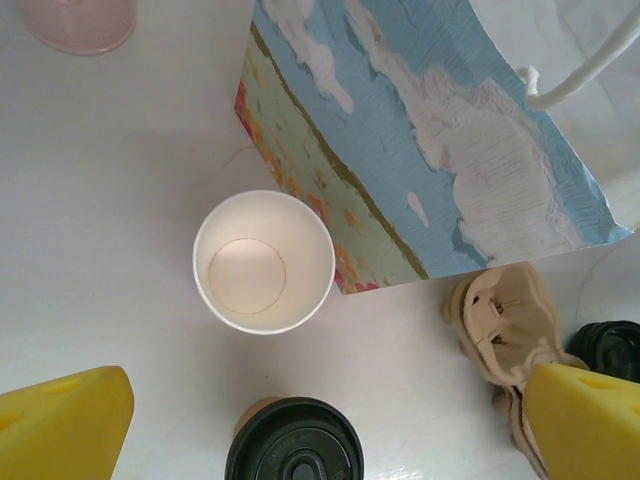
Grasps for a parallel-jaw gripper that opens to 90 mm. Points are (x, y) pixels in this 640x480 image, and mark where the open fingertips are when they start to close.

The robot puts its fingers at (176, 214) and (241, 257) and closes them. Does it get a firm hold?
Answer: Yes

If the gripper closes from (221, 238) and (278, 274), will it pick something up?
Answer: No

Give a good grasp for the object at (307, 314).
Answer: [[184, 301], [321, 309]]

